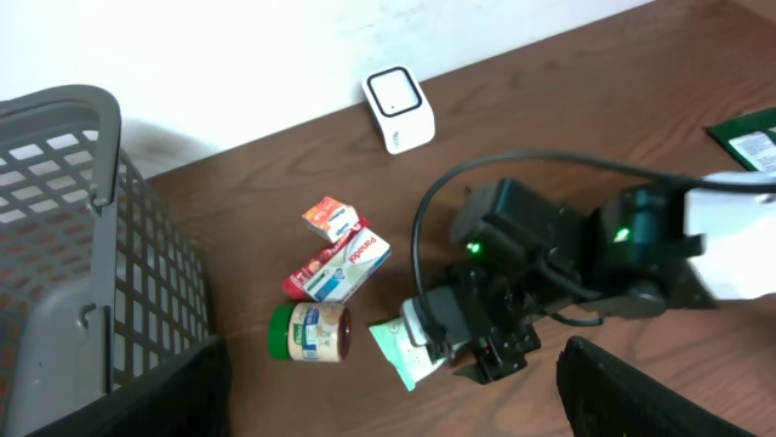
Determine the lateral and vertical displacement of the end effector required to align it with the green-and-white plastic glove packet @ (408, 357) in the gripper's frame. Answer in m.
0.019 metres to the right / 0.281 metres down
